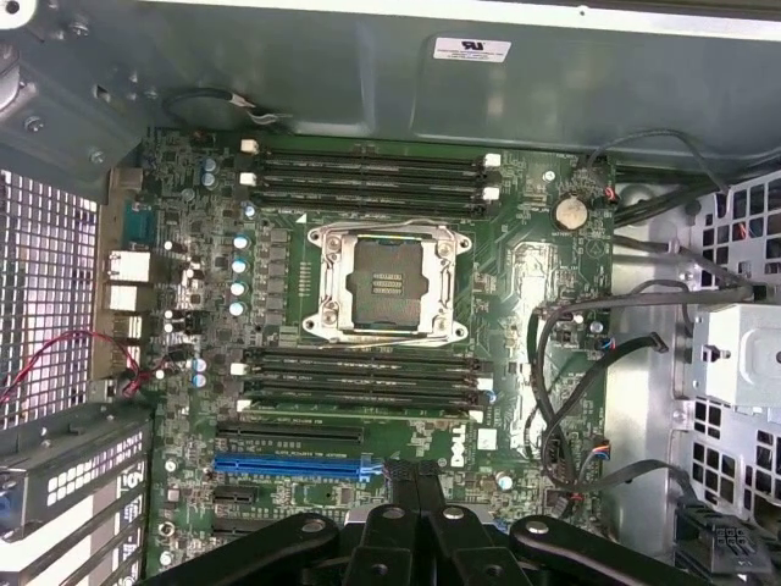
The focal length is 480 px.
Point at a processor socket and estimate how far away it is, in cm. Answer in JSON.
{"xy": [386, 274], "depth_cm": 30.2}
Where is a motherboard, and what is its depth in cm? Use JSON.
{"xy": [350, 292], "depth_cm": 30.2}
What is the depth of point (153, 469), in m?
0.301
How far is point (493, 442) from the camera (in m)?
0.303
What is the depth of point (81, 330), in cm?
25.5
